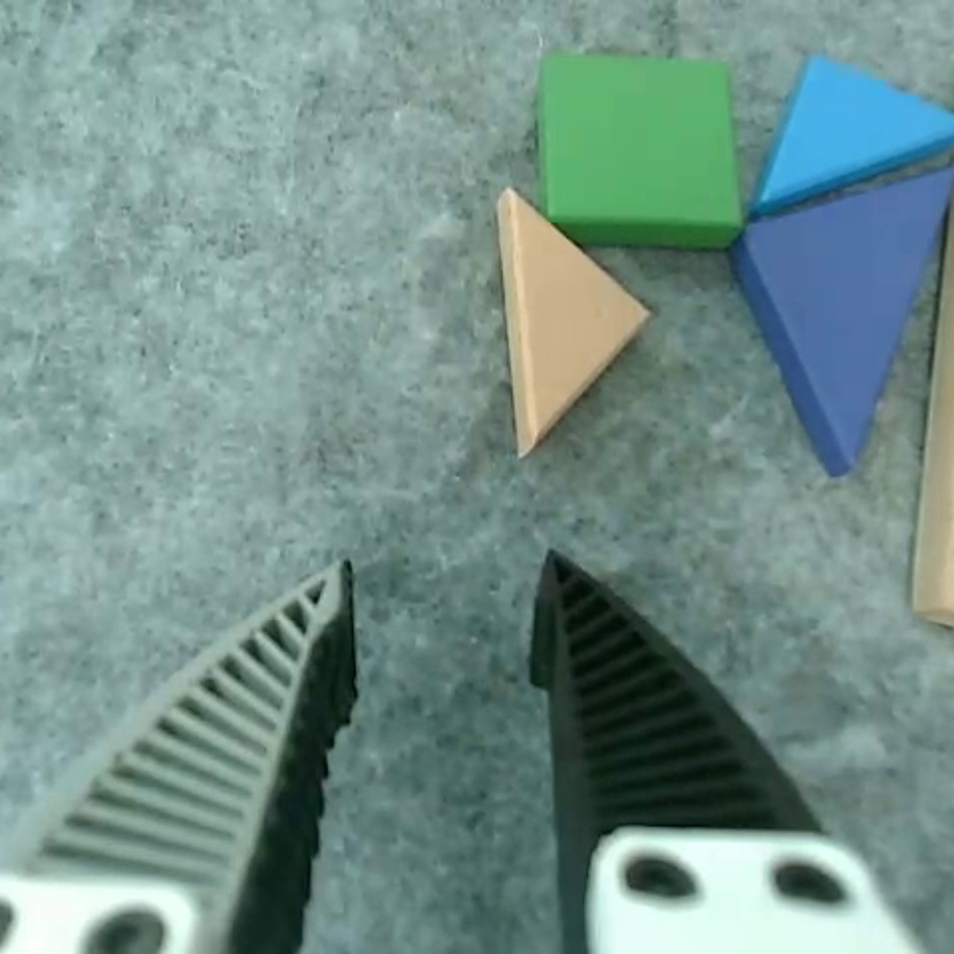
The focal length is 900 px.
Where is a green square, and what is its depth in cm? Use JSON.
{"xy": [638, 158], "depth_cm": 16.1}
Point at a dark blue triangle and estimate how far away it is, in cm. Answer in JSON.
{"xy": [833, 269], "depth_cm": 16.2}
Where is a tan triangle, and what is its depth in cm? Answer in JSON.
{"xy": [571, 317], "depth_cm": 15.3}
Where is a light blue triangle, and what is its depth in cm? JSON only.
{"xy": [849, 128], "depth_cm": 16.8}
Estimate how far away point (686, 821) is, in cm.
8.5
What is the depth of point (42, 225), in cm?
15.7
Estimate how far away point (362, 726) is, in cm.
14.4
